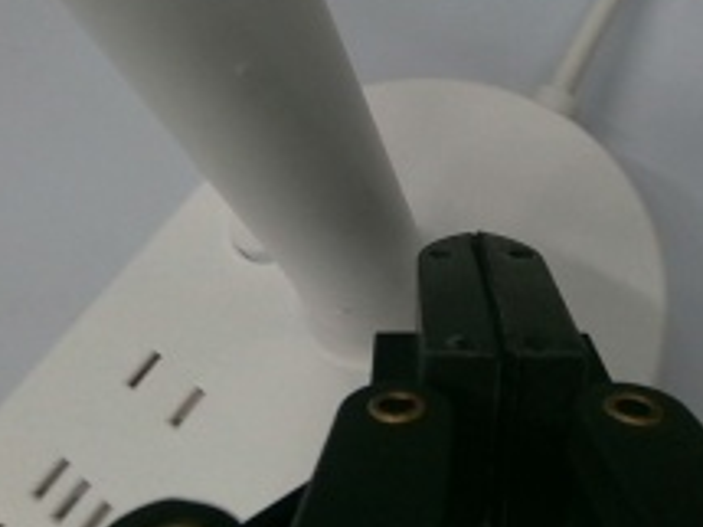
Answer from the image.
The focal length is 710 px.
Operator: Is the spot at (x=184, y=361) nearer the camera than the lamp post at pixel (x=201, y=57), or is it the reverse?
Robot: The lamp post at pixel (x=201, y=57)
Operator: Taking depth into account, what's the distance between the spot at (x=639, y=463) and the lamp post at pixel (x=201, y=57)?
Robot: 5.3 centimeters
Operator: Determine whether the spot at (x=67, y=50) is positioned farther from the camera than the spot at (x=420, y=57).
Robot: Yes
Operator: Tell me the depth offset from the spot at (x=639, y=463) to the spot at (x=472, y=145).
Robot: 7.7 centimeters
